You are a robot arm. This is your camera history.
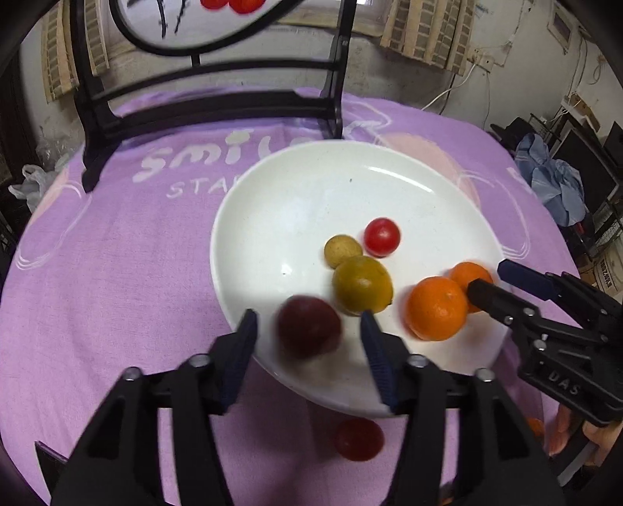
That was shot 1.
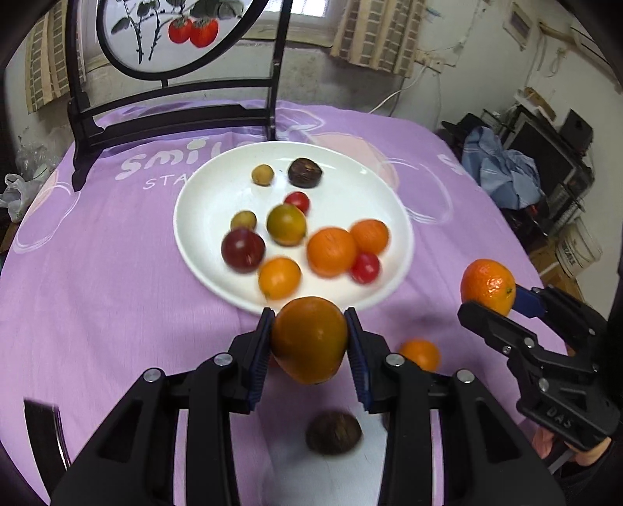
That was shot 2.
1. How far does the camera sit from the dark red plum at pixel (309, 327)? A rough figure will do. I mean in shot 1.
Roughly 116 mm from the viewpoint.
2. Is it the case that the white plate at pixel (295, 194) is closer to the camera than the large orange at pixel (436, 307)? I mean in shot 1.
No
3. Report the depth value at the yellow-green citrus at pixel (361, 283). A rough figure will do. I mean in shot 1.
About 138 mm.
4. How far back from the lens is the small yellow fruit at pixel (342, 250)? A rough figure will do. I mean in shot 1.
The depth is 164 mm.
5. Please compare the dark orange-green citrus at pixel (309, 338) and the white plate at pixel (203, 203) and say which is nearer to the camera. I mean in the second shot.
The dark orange-green citrus is nearer the lens.
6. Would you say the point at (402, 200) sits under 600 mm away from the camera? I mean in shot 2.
Yes
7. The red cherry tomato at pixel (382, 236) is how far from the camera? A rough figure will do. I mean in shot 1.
Close to 175 mm.
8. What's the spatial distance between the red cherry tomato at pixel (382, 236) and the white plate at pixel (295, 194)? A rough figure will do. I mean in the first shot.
The distance is about 89 mm.
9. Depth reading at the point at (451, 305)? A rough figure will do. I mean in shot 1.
132 mm, roughly.
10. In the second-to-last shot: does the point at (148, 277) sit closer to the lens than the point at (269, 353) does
No
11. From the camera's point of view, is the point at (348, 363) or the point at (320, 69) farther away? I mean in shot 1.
I'd go with the point at (320, 69).
